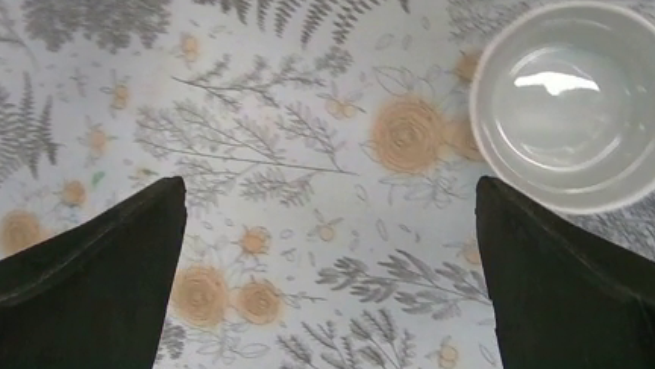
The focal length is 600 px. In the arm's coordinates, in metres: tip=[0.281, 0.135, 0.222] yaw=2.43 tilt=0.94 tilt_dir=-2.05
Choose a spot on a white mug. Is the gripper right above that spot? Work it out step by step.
White mug: at (584, 105)
Going straight down, the gripper lands at: (437, 157)
Error right in the image ≈ 0.080 m
Error up in the image ≈ 0.030 m
Image right, in the arm's axes = (cos(yaw), sin(yaw)) = (cos(2.43), sin(2.43)) = (-0.757, 0.653)
Image up, in the arm's axes = (-sin(yaw), cos(yaw)) = (-0.653, -0.757)
Move = error right × image right + error up × image up = 0.080 × (-0.757, 0.653) + 0.030 × (-0.653, -0.757) = (-0.080, 0.030) m
Goal = tip + move = (0.281, 0.135) + (-0.080, 0.030) = (0.201, 0.165) m
Length of the move = √((-0.080)² + 0.030²) = 0.085 m
Lined up (within 0.02 m)? 0.085 ≥ 0.02, so no
